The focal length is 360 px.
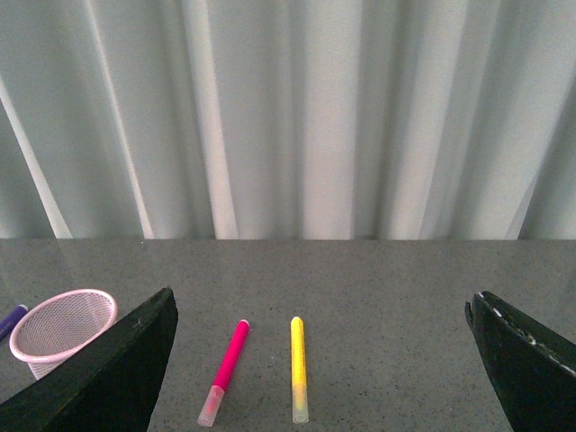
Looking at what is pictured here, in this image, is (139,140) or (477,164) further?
(477,164)

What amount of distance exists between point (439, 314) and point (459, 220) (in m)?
0.27

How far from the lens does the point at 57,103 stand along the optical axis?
0.55 meters

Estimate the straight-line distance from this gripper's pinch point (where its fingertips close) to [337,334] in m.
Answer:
0.37

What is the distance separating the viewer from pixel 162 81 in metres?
0.55

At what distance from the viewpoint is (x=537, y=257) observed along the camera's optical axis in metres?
0.59

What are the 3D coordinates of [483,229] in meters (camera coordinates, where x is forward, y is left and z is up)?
(0.661, -0.363, -0.016)

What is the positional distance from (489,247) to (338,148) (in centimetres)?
31.9

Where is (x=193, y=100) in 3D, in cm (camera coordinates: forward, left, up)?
(56.9, 15.0, 19.1)

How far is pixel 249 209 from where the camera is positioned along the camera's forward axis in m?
0.63

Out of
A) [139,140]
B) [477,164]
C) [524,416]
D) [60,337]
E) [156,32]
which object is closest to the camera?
[524,416]

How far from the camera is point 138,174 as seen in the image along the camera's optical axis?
22.86 inches

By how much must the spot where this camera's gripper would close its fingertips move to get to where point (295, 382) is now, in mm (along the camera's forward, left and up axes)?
(282, 0, -151)

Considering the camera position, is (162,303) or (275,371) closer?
(162,303)

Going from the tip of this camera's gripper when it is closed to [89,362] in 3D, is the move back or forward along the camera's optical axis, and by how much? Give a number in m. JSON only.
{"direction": "back", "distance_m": 0.031}

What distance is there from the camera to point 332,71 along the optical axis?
506 mm

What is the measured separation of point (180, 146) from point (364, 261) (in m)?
0.37

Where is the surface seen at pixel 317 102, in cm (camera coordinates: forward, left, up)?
(53.4, -4.3, 17.7)

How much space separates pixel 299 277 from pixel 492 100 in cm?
41.2

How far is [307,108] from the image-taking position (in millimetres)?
549

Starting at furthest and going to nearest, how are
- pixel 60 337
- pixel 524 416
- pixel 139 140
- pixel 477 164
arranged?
pixel 477 164
pixel 139 140
pixel 60 337
pixel 524 416

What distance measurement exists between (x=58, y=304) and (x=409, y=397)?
38.1cm

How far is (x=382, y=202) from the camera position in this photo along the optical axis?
65.4cm

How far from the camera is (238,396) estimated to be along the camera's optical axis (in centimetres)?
37.6

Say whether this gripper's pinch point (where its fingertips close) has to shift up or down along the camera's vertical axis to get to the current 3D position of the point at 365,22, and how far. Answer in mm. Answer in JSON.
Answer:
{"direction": "up", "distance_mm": 290}

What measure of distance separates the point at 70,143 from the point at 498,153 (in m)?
0.71

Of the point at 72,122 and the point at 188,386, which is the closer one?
the point at 188,386
